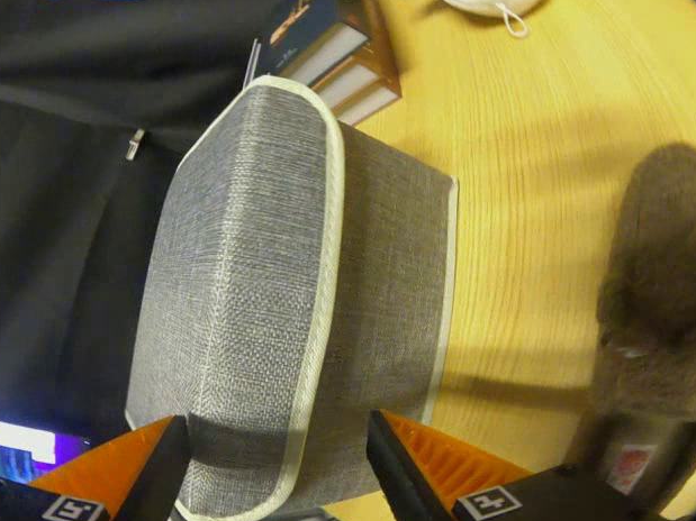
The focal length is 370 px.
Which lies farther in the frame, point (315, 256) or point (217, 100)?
point (217, 100)

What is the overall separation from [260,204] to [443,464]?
139 mm

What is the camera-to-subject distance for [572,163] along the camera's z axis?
212mm

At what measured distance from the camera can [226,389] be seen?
0.137 m

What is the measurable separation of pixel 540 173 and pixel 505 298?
10.3 cm

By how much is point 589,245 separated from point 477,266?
90 mm

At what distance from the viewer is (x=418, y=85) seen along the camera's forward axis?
1.152 ft

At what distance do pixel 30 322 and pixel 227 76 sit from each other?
98.0 cm

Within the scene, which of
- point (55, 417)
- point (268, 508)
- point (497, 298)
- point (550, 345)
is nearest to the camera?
point (268, 508)

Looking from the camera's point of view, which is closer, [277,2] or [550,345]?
[550,345]

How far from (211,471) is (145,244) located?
106.2cm

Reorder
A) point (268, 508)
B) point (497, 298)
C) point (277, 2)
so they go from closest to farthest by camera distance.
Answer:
point (268, 508)
point (497, 298)
point (277, 2)

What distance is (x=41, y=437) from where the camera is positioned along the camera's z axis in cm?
60.0

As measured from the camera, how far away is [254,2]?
0.575 metres

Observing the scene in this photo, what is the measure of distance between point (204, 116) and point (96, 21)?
1.618 ft

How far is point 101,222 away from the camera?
36.72 inches

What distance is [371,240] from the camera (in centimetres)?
21.4

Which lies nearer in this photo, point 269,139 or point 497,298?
point 269,139

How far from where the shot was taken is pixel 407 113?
0.358 metres

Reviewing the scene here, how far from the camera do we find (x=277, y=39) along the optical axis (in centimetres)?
37.9

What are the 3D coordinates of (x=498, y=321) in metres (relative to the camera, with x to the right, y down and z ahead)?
(0.105, 0.046, 0.237)

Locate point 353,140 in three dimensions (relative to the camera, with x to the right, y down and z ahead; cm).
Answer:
(0.6, -8.3, 21.5)

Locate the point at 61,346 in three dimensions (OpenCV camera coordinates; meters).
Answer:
(-0.813, 0.287, 0.801)
